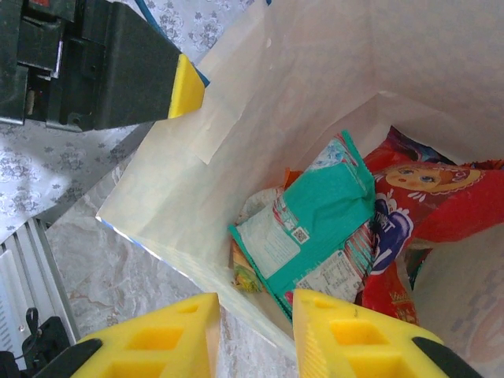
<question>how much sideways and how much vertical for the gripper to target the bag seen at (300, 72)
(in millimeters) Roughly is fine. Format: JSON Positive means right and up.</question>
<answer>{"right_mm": 43, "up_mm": 49}</answer>
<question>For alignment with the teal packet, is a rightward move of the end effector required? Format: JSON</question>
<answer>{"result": true}</answer>
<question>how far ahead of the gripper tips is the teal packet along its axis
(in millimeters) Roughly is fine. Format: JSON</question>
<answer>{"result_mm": 136}</answer>
